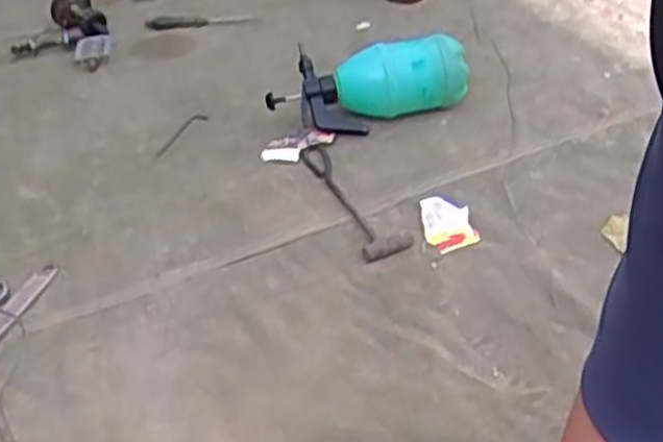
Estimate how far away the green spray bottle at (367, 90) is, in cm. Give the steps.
Opposite edges: (266, 94), (469, 78)
Actual span across the line of sight ≈ 30.5 cm
Span in pixels = √((469 − 266)² + (94 − 78)²) = 204 px
Focal length ≈ 830 px
Depth = focal length × actual span / span in pixels = 830 × 30.5 / 204 = 124.1 cm
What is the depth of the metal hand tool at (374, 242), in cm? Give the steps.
Opposite edges: (301, 152), (400, 251)
Actual span across the line of sight ≈ 19.9 cm
Span in pixels = √((400 − 301)² + (251 − 152)²) = 140 px
Depth = focal length × actual span / span in pixels = 830 × 19.9 / 140 = 118.0 cm
